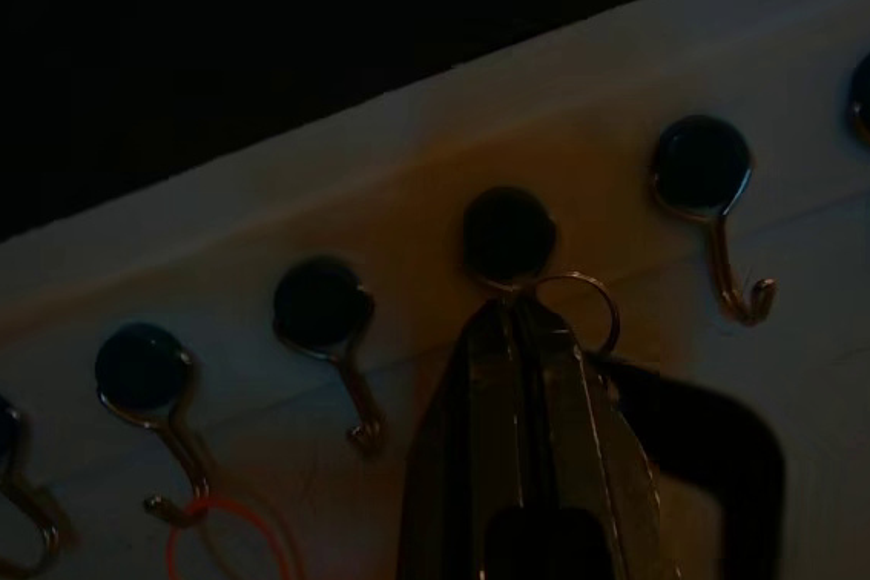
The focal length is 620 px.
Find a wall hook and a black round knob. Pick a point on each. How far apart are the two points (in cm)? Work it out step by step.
Wall hook: at (703, 163), depth ~ 11.9 cm
Black round knob: at (141, 365), depth ~ 12.8 cm
Difference in the image plane ~ 12.0 cm
Depth difference = 12.8 - 11.9 = 0.9 cm
Total distance = sqrt(difference in the image plane**2 + depth difference**2) = sqrt(12.0**2 + 0.9**2) = 12.0 cm
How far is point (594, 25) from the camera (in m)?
0.121
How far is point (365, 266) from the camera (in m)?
0.126
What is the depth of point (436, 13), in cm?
12.6
